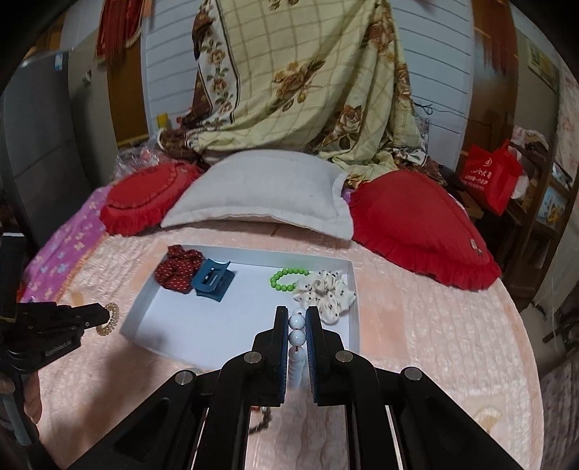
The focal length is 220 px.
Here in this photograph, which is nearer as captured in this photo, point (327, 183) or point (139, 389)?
point (139, 389)

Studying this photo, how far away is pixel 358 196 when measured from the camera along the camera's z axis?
53.8cm

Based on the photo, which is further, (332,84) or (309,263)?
(332,84)

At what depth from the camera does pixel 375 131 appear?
755 millimetres

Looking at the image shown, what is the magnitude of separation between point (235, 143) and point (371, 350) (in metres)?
0.814

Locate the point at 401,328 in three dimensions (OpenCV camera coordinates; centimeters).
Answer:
(16.9, 11.0, 30.0)

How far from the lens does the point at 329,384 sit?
63 millimetres

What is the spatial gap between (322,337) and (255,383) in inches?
1.30

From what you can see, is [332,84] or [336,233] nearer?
[336,233]

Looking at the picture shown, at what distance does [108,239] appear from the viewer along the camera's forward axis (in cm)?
45.2

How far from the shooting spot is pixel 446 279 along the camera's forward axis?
0.357 metres

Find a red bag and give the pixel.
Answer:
(489, 177)

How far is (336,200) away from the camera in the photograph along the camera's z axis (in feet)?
1.446

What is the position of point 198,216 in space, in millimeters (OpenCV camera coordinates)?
(-201, -88, 450)

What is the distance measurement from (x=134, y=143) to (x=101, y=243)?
0.739 meters

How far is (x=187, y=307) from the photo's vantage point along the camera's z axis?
32.5cm

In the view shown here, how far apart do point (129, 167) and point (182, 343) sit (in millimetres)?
869

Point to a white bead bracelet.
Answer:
(298, 330)

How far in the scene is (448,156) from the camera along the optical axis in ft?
2.898
